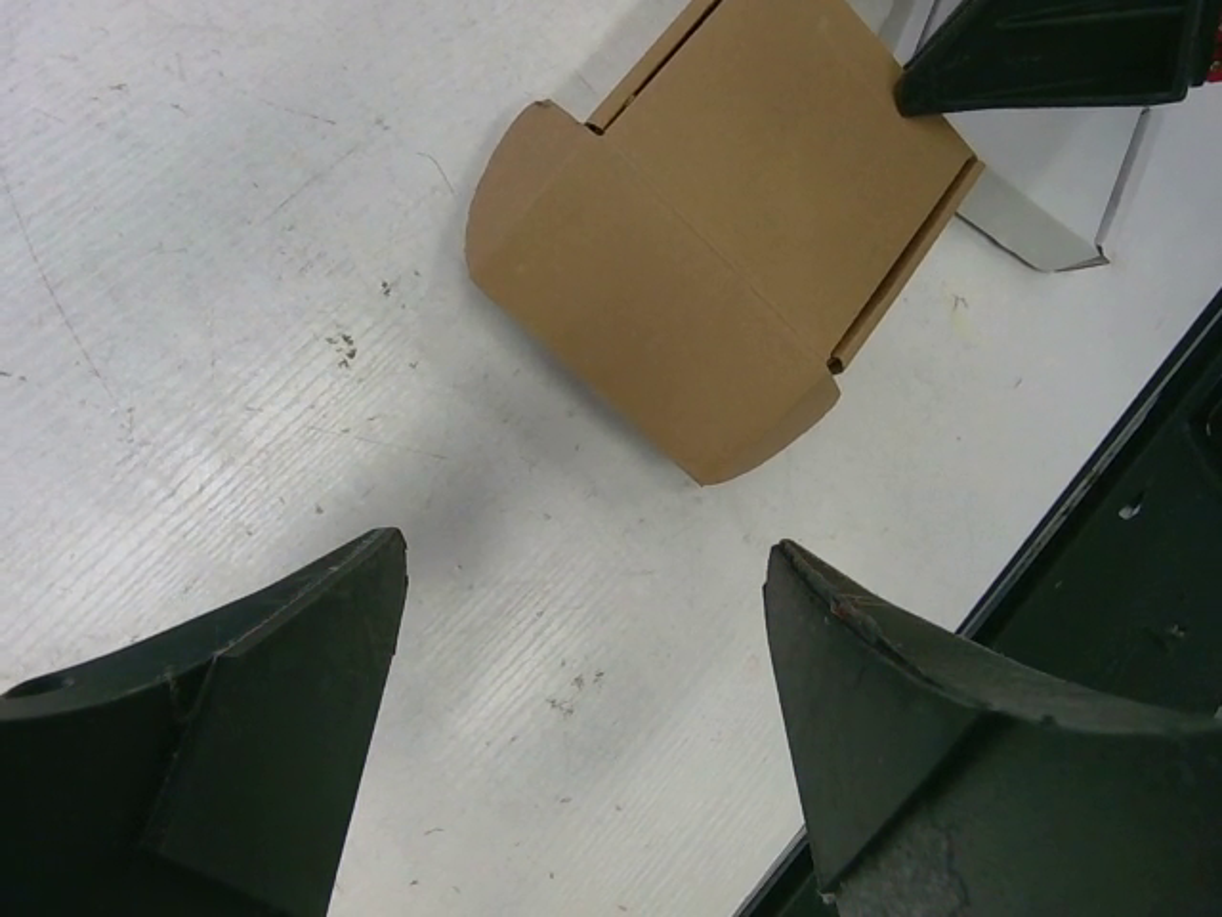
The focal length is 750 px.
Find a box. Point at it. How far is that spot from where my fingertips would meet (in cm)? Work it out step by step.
Where the fingertips would meet: at (581, 553), depth ≈ 14.9 cm
Box: at (707, 243), depth ≈ 23.5 cm
Ahead = object depth - fingertip depth = 23.5 - 14.9 = 8.6 cm
Right of the fingertips ≈ 3.6 cm
Down from the fingertips ≈ -8.7 cm
Distance = sqrt(ahead^2 + right^2 + down^2) = sqrt(8.6^2 + 3.6^2 + (-8.7)^2) = 12.8 cm
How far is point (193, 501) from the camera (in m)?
0.246
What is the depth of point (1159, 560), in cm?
37.7
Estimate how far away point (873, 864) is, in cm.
8.6
